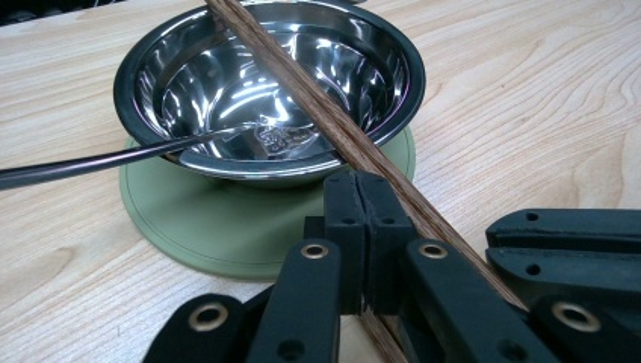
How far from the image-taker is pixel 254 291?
0.450ft

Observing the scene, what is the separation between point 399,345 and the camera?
0.331 ft

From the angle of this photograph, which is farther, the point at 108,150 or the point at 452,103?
the point at 452,103

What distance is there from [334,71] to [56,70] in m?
0.20

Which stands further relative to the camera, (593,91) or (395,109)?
(593,91)

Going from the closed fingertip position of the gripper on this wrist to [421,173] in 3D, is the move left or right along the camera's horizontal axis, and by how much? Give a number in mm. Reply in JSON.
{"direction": "right", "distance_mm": 45}

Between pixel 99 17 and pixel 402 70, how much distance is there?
10.66 inches

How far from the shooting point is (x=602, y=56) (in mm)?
253

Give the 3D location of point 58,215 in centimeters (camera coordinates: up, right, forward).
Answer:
(-1.6, -12.7, 15.8)

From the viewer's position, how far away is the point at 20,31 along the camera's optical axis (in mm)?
259

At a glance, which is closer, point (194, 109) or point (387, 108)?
point (387, 108)

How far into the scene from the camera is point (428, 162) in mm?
183

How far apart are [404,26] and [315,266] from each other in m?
0.27

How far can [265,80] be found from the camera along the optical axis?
0.20 metres

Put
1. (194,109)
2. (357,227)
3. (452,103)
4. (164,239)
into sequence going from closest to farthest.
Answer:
(357,227)
(164,239)
(194,109)
(452,103)

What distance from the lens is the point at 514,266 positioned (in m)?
0.09

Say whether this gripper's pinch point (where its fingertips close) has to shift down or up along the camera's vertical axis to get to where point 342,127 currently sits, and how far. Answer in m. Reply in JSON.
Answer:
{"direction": "up", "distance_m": 0.026}

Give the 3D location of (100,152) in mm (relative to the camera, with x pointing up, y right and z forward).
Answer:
(17, -124, 184)

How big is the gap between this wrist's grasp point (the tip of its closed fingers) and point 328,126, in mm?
28

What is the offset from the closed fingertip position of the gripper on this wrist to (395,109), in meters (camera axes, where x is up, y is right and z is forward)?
(0.036, 0.020, 0.019)

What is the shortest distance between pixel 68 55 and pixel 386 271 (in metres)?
0.28

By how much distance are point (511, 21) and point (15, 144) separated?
0.37m

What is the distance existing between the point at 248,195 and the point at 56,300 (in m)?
0.09

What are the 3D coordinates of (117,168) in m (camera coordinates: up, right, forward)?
(0.007, -0.110, 0.176)

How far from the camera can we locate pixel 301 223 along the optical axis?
0.15 meters

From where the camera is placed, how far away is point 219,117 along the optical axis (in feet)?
0.60

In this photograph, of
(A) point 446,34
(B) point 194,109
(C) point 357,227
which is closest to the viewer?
(C) point 357,227
